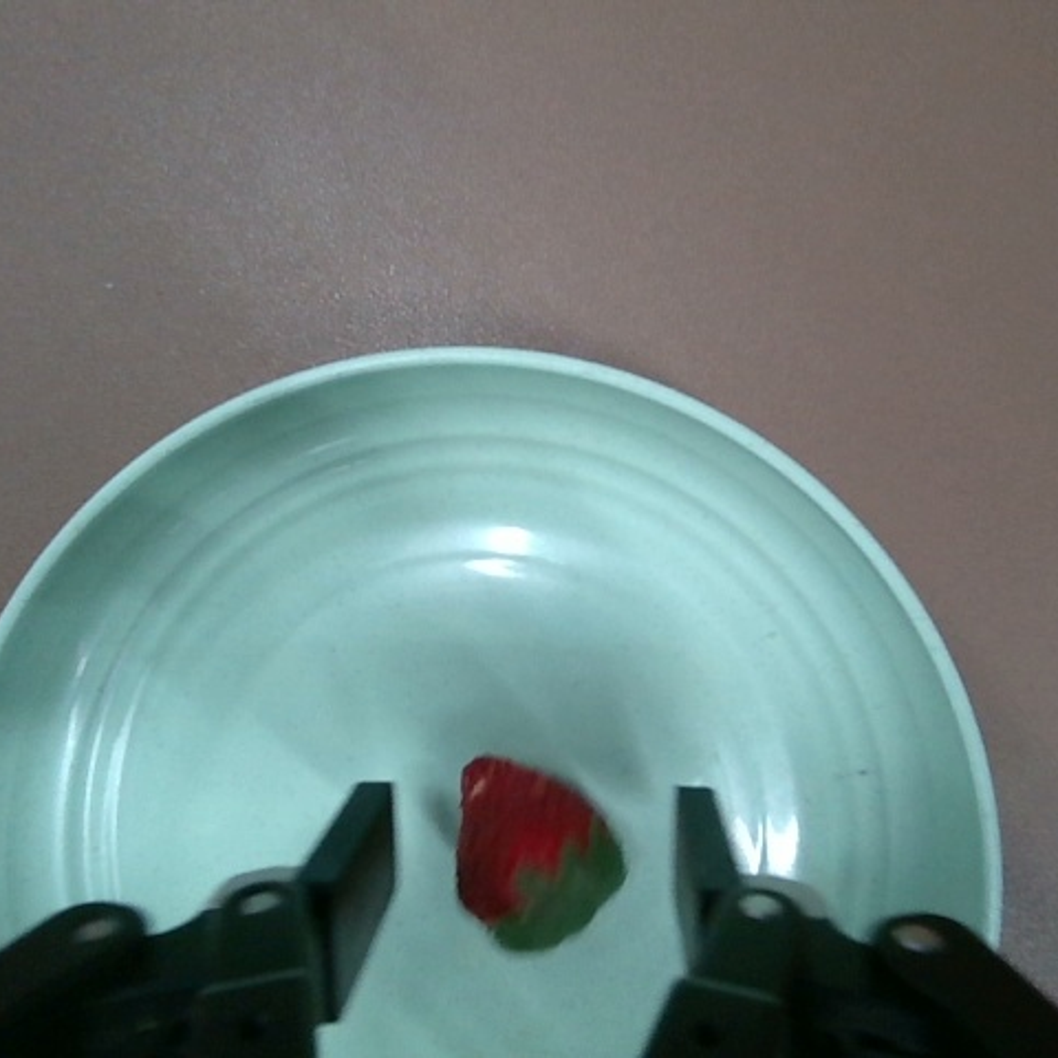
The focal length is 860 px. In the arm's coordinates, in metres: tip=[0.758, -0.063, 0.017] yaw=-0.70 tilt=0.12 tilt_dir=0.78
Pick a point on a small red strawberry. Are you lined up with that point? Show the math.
Small red strawberry: at (538, 854)
Where the gripper would land: (533, 861)
Offset right in the image ≈ 0.002 m
Offset up in the image ≈ 0.006 m
Image right, in the arm's axes = (cos(yaw), sin(yaw)) = (cos(-0.70), sin(-0.70)) = (0.765, -0.644)
Image up, in the arm's axes = (-sin(yaw), cos(yaw)) = (0.644, 0.765)
Move = offset right × image right + offset up × image up = 0.002 × (0.765, -0.644) + 0.006 × (0.644, 0.765) = (0.005, 0.003) m
Goal = tip + move = (0.758, -0.063) + (0.005, 0.003) = (0.763, -0.060) m
Distance to move = √(0.005² + 0.003²) = 0.006 m
Lined up (within 0.02 m)? 0.006 < 0.02, so yes
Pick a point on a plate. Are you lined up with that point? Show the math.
Plate: at (395, 567)
Where the gripper would land: (533, 861)
Offset right in the image ≈ -0.028 m
Offset up in the image ≈ 0.056 m
Image right, in the arm's axes = (cos(yaw), sin(yaw)) = (cos(-0.70), sin(-0.70)) = (0.765, -0.644)
Image up, in the arm's axes = (-sin(yaw), cos(yaw)) = (0.644, 0.765)
Move = offset right × image right + offset up × image up = -0.028 × (0.765, -0.644) + 0.056 × (0.644, 0.765) = (0.015, 0.061) m
Goal = tip + move = (0.758, -0.063) + (0.015, 0.061) = (0.773, -0.002) m
Distance to move = √(0.015² + 0.061²) = 0.063 m
Lined up (within 0.02 m)? 0.063 ≥ 0.02, so no
